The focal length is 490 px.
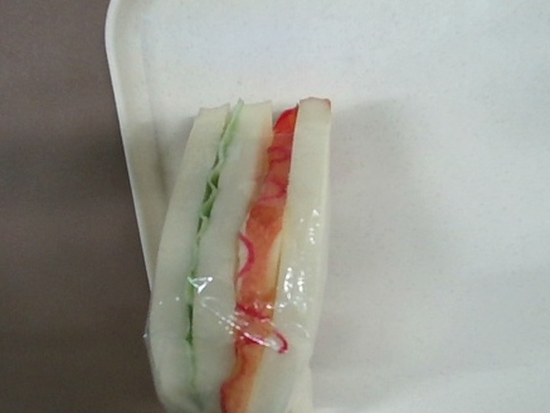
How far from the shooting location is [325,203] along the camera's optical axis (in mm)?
147

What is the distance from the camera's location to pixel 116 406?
0.25 metres

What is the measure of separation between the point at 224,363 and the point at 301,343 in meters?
0.02

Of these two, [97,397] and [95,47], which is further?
[97,397]

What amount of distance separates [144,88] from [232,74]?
3.7 centimetres

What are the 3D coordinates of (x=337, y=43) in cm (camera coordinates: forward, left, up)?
(19.9, -2.5, 6.5)

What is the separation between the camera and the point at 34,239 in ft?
0.76

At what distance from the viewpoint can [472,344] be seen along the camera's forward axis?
0.747 feet

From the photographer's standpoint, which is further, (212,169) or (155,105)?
(155,105)

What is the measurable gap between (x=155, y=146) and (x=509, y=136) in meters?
0.15

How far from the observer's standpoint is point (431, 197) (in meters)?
0.21

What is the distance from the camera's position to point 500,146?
20.5 cm

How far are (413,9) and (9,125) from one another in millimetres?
176

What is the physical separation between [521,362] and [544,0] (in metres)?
0.16

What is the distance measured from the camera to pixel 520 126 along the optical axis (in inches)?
7.98

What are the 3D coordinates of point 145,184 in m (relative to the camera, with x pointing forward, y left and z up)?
(0.215, 0.056, 0.009)

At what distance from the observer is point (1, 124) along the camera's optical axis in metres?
0.22

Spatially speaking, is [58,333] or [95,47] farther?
[58,333]

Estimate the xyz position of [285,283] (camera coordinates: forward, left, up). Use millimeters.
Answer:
(130, -3, -21)

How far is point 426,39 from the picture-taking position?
197mm

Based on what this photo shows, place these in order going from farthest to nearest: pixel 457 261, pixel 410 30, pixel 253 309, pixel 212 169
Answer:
1. pixel 457 261
2. pixel 410 30
3. pixel 212 169
4. pixel 253 309

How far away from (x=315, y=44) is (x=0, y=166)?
148 millimetres

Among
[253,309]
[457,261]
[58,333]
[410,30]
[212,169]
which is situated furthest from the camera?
[58,333]
